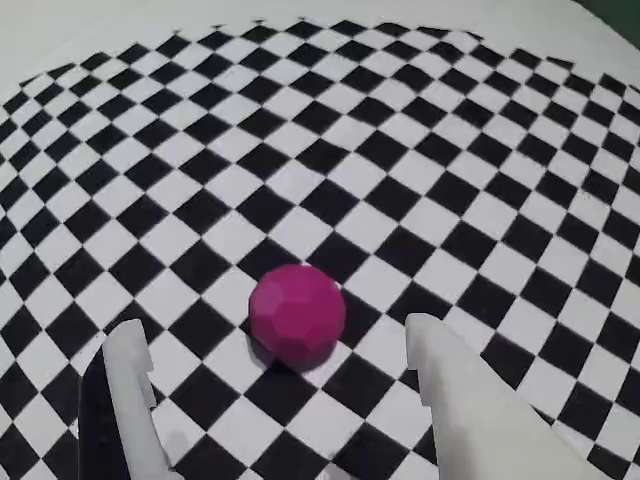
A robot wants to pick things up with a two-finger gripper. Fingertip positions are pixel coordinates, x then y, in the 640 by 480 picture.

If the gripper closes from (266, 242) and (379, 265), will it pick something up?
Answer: No

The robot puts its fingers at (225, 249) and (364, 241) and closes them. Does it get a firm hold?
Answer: No

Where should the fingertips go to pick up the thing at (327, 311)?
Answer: [[223, 332], [376, 325]]

